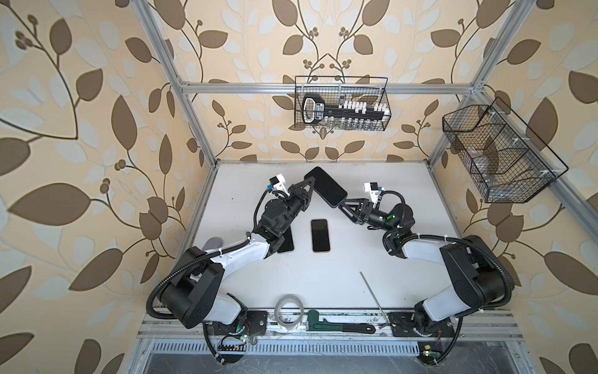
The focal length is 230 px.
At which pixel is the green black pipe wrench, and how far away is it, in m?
(313, 323), 0.740 m
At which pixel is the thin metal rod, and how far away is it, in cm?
(371, 293), 81.2 cm
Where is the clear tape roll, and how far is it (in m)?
(289, 297), 0.774 m
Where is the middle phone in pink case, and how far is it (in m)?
(320, 236), 0.947 m
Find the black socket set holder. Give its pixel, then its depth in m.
(353, 113), 0.835 m
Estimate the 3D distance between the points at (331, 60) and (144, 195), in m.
0.815
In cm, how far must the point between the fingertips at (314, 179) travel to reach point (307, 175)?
2.6
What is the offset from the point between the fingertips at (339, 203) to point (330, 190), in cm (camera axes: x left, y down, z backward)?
3.1, -4.4, 2.1
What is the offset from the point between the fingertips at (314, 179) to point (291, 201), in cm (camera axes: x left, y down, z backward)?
7.4, 7.0, 6.4
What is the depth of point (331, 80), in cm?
92.2
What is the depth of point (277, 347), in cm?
71.8
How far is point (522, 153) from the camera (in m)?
0.694
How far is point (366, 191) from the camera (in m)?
0.782
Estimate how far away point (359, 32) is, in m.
0.792
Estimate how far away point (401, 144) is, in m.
1.175
